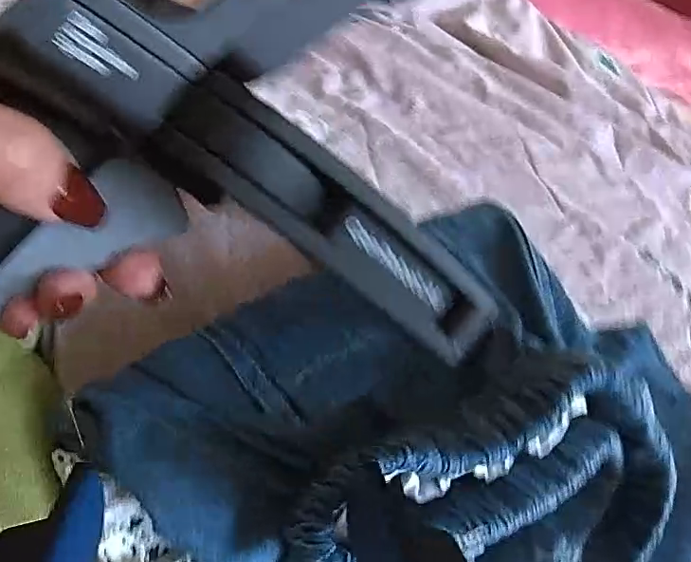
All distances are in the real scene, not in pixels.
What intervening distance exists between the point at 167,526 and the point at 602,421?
0.405 ft

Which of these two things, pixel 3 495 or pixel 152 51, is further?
pixel 3 495

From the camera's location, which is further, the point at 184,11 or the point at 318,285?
the point at 318,285

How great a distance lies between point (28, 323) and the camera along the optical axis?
0.14 metres

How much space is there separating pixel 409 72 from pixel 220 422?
37.0 centimetres

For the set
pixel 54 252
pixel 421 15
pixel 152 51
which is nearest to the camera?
pixel 152 51

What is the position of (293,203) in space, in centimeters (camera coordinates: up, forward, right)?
(1.6, 11.7, -1.0)

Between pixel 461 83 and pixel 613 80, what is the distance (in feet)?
0.84

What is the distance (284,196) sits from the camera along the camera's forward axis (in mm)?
116

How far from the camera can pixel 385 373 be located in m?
0.17

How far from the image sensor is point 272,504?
0.14m

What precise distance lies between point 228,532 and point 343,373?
56 millimetres

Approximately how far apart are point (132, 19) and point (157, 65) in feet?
0.03

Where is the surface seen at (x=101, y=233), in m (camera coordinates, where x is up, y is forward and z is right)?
(0.013, 0.134, -0.059)

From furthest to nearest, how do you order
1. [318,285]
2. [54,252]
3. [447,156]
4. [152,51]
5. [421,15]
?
[421,15]
[447,156]
[318,285]
[54,252]
[152,51]

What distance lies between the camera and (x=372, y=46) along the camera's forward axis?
475 mm

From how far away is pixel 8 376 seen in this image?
0.523ft

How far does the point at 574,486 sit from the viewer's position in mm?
146

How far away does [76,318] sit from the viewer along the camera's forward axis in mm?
215

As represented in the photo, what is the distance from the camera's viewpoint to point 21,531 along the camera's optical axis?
80mm

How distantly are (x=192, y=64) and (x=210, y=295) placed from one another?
5.39 inches

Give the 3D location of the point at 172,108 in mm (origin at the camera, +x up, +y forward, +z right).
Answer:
(34, 107, -33)

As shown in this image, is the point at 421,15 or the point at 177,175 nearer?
the point at 177,175
